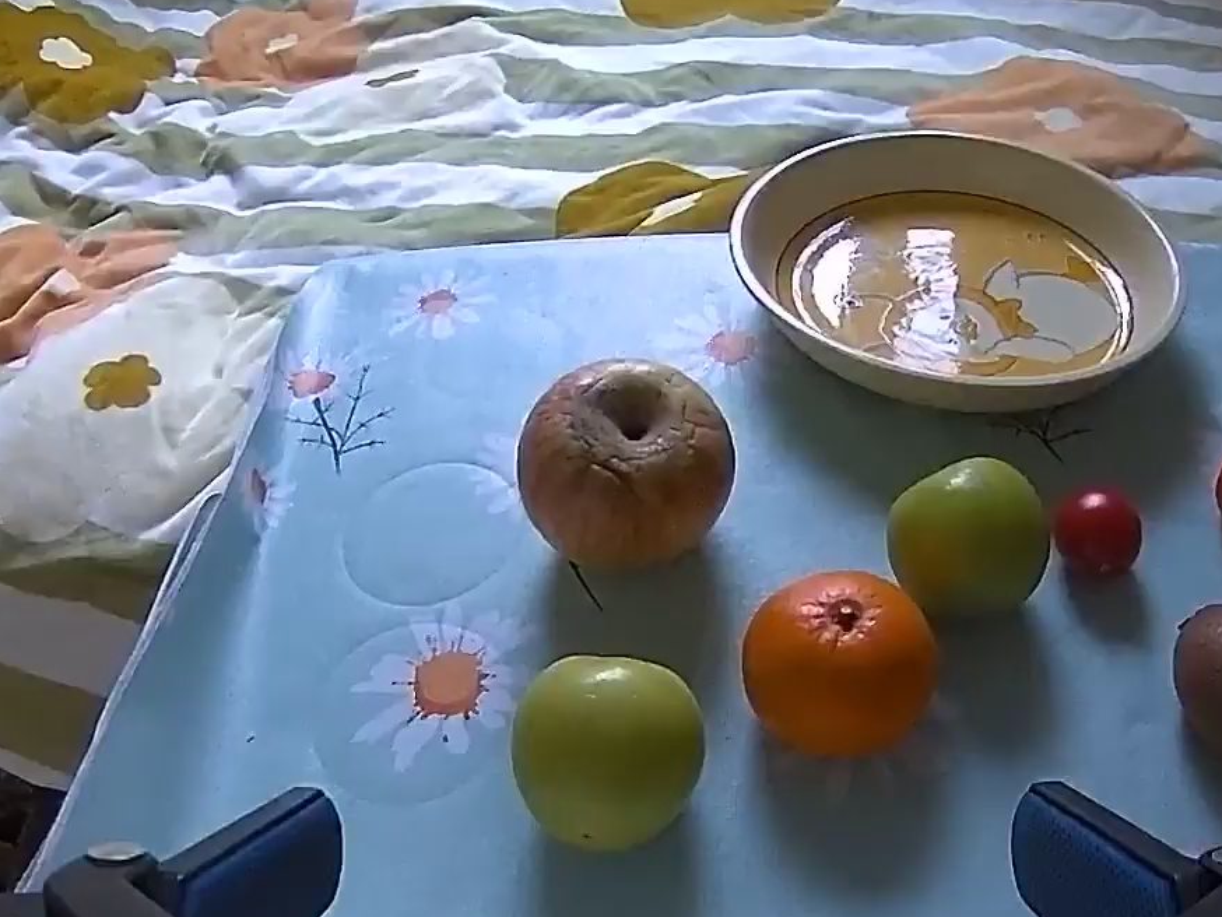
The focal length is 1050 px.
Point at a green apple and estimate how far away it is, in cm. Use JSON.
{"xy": [610, 741], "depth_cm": 27.7}
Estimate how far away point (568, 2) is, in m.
1.149
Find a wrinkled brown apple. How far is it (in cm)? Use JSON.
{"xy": [625, 464], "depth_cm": 32.6}
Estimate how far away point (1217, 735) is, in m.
0.290
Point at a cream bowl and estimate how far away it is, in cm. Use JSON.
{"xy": [843, 174], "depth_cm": 49.4}
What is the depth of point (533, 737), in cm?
28.1
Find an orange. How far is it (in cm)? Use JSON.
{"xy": [835, 660], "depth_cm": 29.3}
